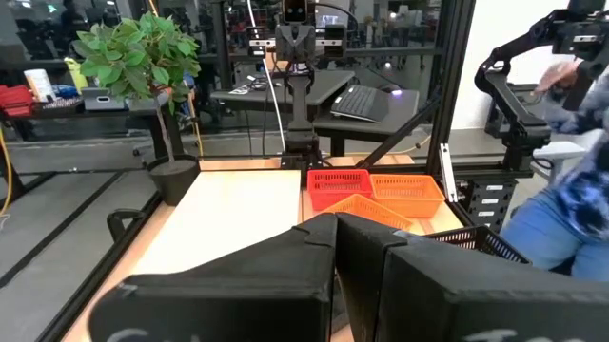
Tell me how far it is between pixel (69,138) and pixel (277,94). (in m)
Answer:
Approximately 2.98 meters.
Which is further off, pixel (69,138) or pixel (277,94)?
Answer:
Pixel (69,138).
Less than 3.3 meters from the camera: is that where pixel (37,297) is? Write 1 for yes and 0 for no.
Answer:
1
